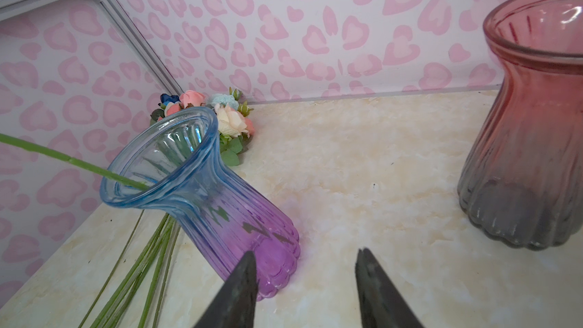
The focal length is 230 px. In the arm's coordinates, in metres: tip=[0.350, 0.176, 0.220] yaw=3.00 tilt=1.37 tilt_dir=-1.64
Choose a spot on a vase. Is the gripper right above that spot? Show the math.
Vase: pixel (561, 33)
Where the gripper would land: below the image
Offset right in the image ≈ 0.198 m
Offset up in the image ≈ 0.133 m
Image right, in the arm's axes = (cos(yaw), sin(yaw)) = (cos(3.00), sin(3.00)) = (-0.990, 0.141)
Image up, in the arm's axes = (-sin(yaw), cos(yaw)) = (-0.141, -0.990)
Move = offset right · image right + offset up · image up = 0.198 · (-0.990, 0.141) + 0.133 · (-0.141, -0.990) = (-0.215, -0.104) m
Target = tip + move = (0.350, 0.176) + (-0.215, -0.104) = (0.135, 0.072) m
Distance to move = √((-0.215)² + (-0.104)²) = 0.239 m
Lined up (within 0.02 m)? 0.239 ≥ 0.02, so no
